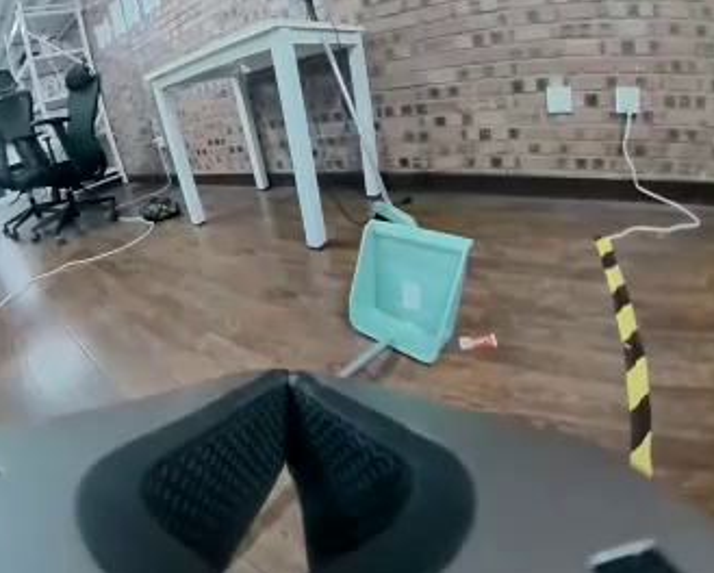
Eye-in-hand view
1. How far does the camera sit from the point at x=176, y=205?
1.57 meters.
2. What is the distance between the camera and the point at x=250, y=74?
1.41 meters.
3. Which is closer: the point at x=558, y=413, the point at x=11, y=55?
The point at x=558, y=413.
